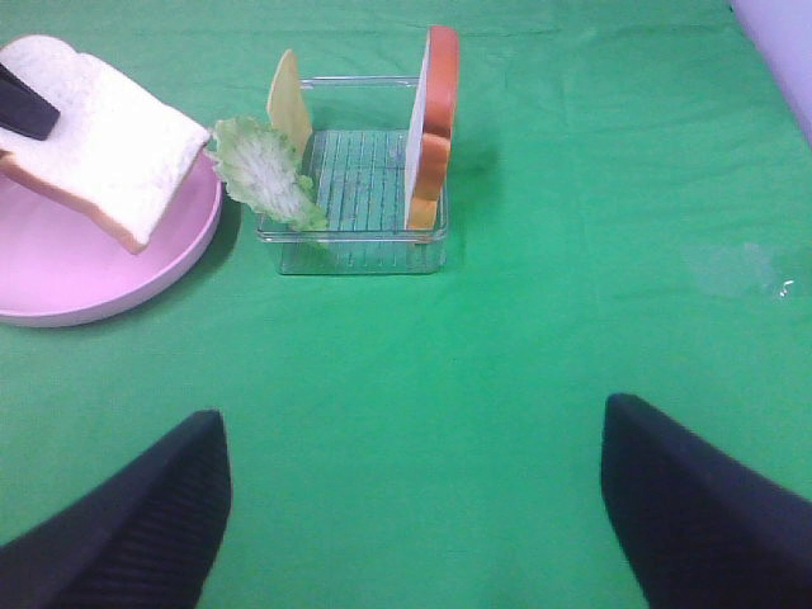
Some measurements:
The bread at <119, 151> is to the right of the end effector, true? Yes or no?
no
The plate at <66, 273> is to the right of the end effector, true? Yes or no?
no
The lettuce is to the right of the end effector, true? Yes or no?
no
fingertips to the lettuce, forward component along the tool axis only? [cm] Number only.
35
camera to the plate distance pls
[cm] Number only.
46
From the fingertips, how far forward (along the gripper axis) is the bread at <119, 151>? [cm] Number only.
32
